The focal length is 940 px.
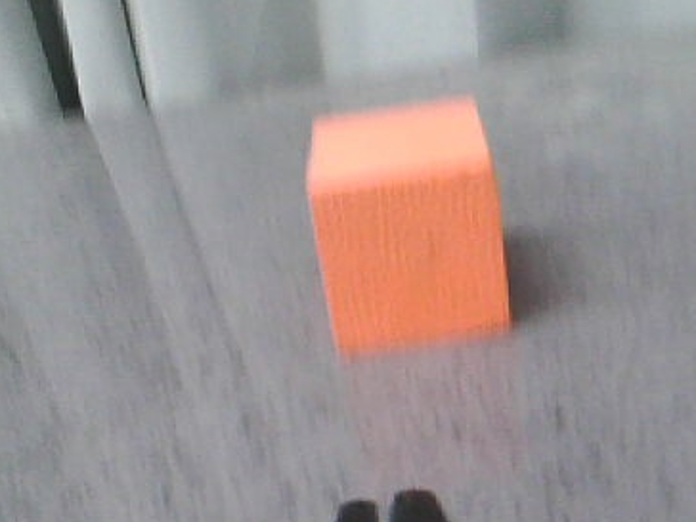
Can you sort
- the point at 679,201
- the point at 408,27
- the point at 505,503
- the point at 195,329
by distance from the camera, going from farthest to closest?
the point at 408,27
the point at 679,201
the point at 195,329
the point at 505,503

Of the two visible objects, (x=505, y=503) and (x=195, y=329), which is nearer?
(x=505, y=503)

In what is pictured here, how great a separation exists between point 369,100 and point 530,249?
248 millimetres

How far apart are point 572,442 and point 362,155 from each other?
11.6 cm

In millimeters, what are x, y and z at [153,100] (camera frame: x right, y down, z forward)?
(-132, -109, 659)

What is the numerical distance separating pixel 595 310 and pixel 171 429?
146 millimetres

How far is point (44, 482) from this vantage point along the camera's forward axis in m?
0.278

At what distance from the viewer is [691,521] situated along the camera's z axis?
22.0 cm

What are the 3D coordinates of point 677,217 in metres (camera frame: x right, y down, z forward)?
(0.132, -0.018, 0.374)

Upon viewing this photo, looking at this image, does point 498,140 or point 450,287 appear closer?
point 450,287

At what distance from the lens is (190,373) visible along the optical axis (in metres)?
0.324

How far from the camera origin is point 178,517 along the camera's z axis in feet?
0.830

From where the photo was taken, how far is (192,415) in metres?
0.298

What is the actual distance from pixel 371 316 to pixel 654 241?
0.121 meters

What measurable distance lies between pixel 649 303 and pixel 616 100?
0.757 feet

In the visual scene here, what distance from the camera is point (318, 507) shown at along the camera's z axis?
9.73 inches

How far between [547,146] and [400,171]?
7.95 inches

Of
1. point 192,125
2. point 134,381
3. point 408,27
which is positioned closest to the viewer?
point 134,381

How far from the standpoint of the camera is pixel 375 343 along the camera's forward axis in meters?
0.317

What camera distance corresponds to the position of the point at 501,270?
1.000 ft

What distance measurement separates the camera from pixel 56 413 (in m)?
0.312

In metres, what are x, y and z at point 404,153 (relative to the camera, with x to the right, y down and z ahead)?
(0.018, -0.034, 0.305)
